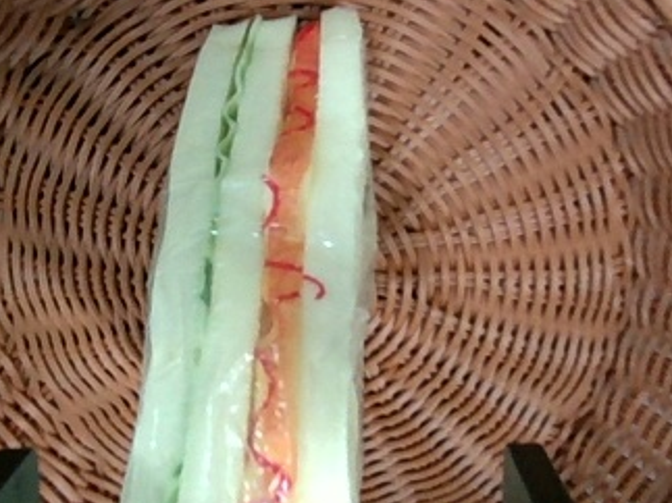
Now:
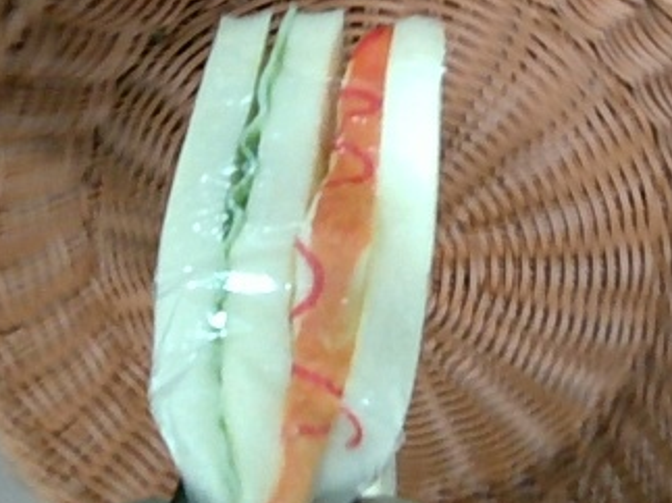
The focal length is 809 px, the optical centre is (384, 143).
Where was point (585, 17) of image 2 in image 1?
[543, 0]
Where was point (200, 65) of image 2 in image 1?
[121, 53]
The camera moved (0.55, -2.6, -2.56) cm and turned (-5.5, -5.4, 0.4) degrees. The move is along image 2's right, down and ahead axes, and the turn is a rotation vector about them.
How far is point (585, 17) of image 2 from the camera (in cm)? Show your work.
Match in image 1: (543, 0)
Lens distortion: small
With the camera's turn undone = (543, 0) rotated by (5.5, 5.4, -0.4) degrees = (627, -88)
Shift in y = -88 - 17 = -105 px
Pixels from centre = -88 - 143 = -231 px
Depth = (focal length * move down - pixels from centre * move ahead) / shift = (809 * (-2.6) - (-231) * (-2.56)) / (-105) = (-2103.4 - 591.36) / (-105) = -2694.76 / (-105) = 25.7 cm
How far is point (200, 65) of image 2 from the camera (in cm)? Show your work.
Match in image 1: (121, 53)
Lens distortion: small
With the camera's turn undone = (121, 53) rotated by (5.5, 5.4, -0.4) degrees = (199, -22)
Shift in y = -22 - 65 = -87 px
Pixels from centre = -22 - 143 = -165 px
Depth = (focal length * move down - pixels from centre * move ahead) / shift = (809 * (-2.6) - (-165) * (-2.56)) / (-87) = (-2103.4 - 422.4) / (-87) = -2525.8 / (-87) = 29.0 cm
